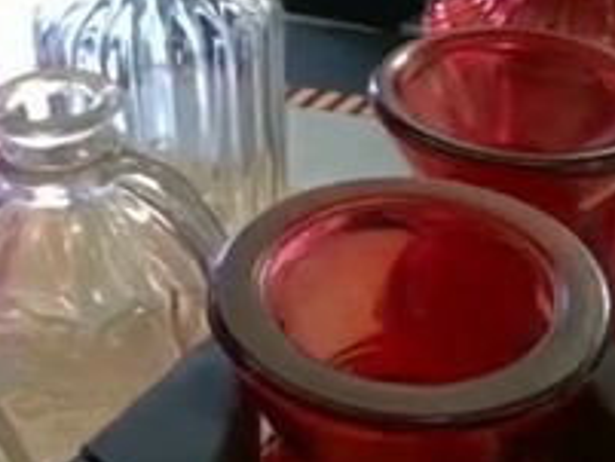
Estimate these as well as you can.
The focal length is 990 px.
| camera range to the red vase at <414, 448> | 8 centimeters |
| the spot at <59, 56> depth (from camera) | 23 centimeters |
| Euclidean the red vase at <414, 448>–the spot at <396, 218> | 3 centimeters |
